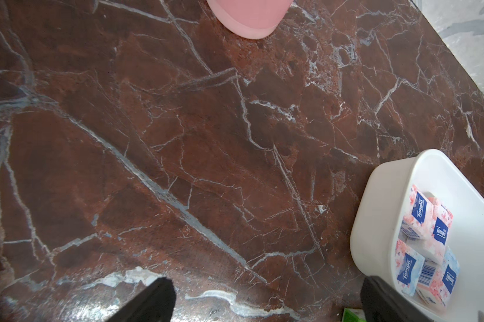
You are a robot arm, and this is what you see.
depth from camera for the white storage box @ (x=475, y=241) About 0.313 metres
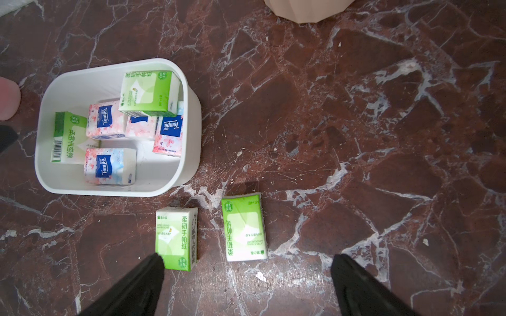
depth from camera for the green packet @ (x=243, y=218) About 0.222 metres
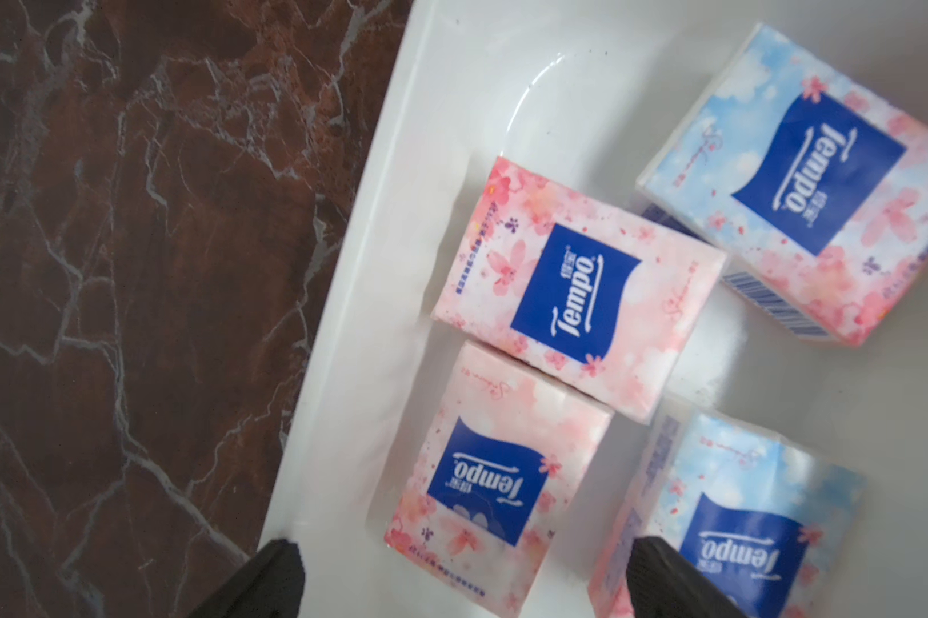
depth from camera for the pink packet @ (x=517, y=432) About 0.121 metres
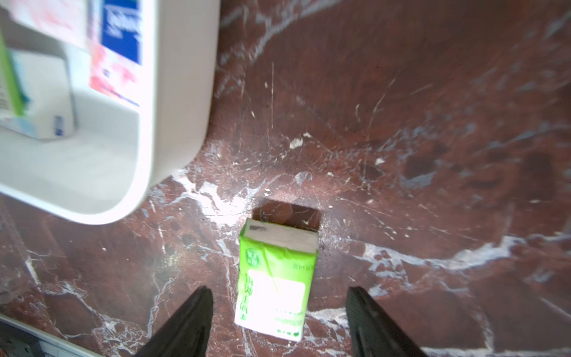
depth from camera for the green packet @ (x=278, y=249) About 0.126 metres
